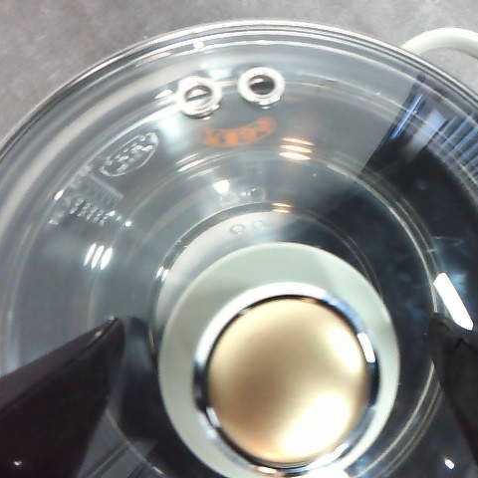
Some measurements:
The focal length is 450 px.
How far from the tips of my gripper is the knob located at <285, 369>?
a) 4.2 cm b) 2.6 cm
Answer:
b)
